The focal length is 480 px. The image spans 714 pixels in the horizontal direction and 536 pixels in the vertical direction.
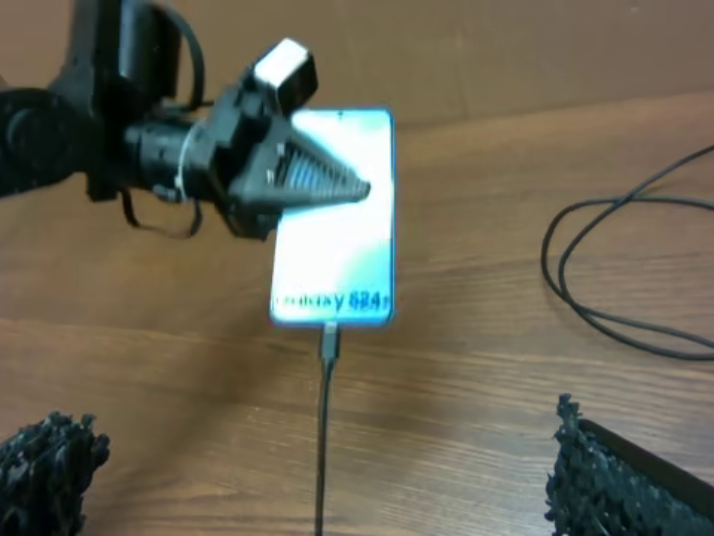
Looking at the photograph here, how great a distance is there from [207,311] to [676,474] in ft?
1.926

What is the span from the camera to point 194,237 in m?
0.721

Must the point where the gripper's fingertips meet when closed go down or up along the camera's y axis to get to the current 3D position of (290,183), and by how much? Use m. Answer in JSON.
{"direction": "up", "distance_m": 0.086}

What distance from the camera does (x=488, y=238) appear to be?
0.546 m

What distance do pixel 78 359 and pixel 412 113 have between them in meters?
0.581

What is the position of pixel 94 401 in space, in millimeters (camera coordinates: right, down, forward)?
(-321, 163, 570)

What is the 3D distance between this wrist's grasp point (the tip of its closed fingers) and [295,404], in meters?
0.407

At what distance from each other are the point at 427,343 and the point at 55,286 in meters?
0.625

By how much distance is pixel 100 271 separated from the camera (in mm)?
741

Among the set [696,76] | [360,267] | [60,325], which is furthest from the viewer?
[60,325]

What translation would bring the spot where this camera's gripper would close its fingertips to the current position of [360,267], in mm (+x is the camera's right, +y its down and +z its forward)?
(8, -35, 188)

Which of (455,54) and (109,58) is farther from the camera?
(455,54)

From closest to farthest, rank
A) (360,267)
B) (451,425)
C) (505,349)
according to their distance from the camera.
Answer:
(360,267) < (451,425) < (505,349)

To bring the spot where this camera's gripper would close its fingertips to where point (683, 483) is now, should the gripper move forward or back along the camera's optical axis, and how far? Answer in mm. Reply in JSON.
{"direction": "back", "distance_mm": 25}

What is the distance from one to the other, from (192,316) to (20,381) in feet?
0.890

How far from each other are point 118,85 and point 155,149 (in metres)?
0.049

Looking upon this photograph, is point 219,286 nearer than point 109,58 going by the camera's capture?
No

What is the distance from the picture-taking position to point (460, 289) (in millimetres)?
513

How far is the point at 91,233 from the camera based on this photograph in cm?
82.8

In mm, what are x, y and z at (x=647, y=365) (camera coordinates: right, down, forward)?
(239, 80, 410)

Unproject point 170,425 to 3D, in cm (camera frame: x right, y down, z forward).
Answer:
(-20.3, 17.1, 51.3)

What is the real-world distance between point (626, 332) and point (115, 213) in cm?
80.1

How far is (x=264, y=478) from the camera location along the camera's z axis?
0.443 metres

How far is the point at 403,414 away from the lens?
444mm

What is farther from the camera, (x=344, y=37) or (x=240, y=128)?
(x=344, y=37)

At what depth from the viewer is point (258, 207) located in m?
0.304

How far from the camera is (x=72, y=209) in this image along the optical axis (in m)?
0.913
